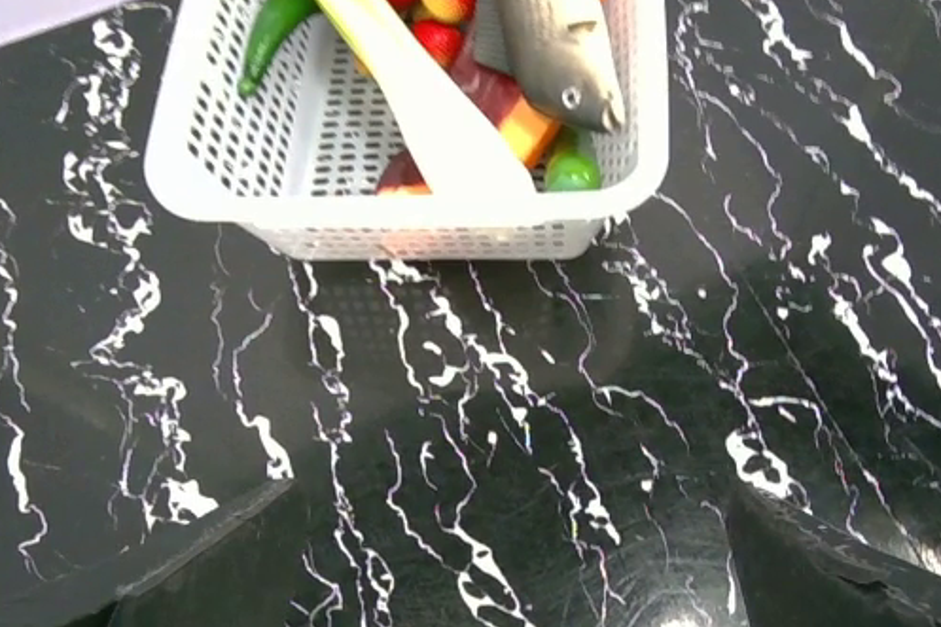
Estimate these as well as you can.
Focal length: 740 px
(1) Which side of the fingers is the white perforated plastic basket near x=286, y=161 on, and how far over in millimetres? Tell me briefly.
Solution: Just about 157 mm to the left.
(2) Determine if the end effector, advanced 200 mm along its pointing direction, would still be short of the white perforated plastic basket near x=286, y=161.
Solution: yes
